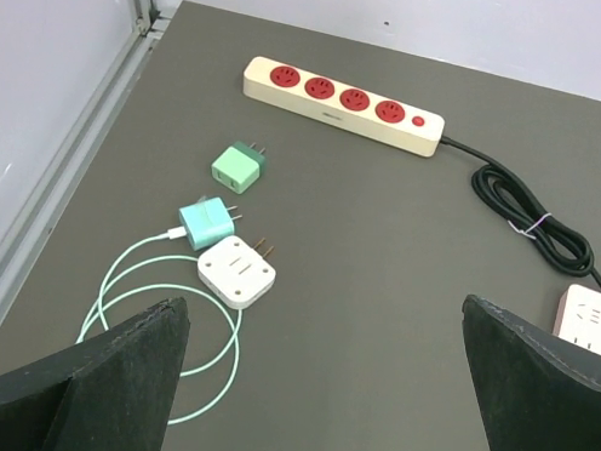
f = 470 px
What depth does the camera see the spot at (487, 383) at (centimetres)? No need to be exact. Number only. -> 12
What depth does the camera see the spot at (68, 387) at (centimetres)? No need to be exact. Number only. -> 8
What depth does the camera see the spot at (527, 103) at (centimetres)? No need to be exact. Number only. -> 66
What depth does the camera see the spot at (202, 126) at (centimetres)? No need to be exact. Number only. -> 57
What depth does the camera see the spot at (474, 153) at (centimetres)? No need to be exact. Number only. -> 57
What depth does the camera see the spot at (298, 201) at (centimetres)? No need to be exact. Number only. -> 52
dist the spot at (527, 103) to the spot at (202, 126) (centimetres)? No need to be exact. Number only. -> 45
